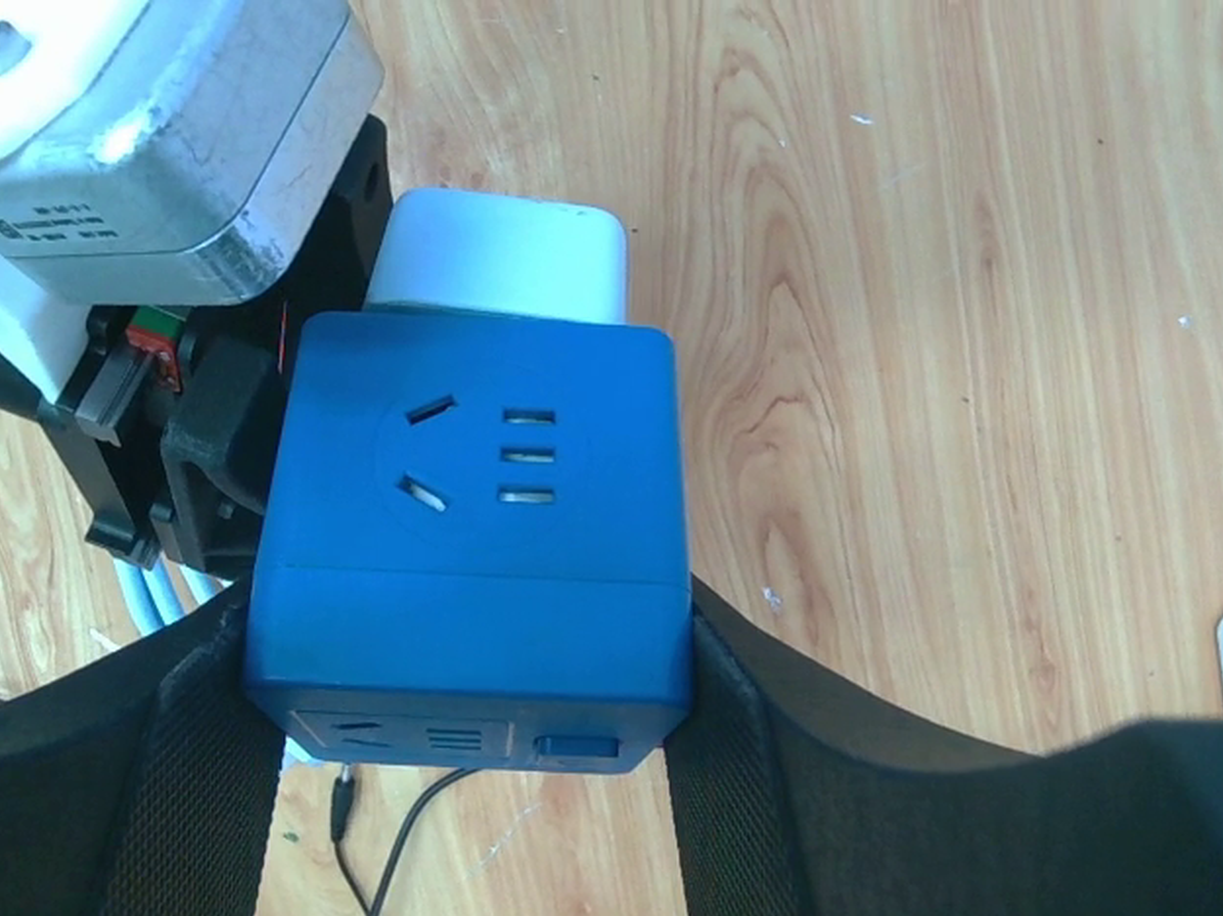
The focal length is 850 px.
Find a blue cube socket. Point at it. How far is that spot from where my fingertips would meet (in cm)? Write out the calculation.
Where the fingertips would meet: at (479, 576), depth: about 14.9 cm
Blue cube socket: at (470, 641), depth: about 10.8 cm
Ahead = object depth - fingertip depth = 10.8 - 14.9 = -4.1 cm
Right of the fingertips: about 0.0 cm
Down from the fingertips: about 0.3 cm
Distance = sqrt(ahead^2 + right^2 + down^2) = sqrt((-4.1)^2 + 0.0^2 + 0.3^2) = 4.1 cm
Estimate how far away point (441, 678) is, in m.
0.106
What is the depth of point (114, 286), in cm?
10.2
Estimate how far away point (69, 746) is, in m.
0.070
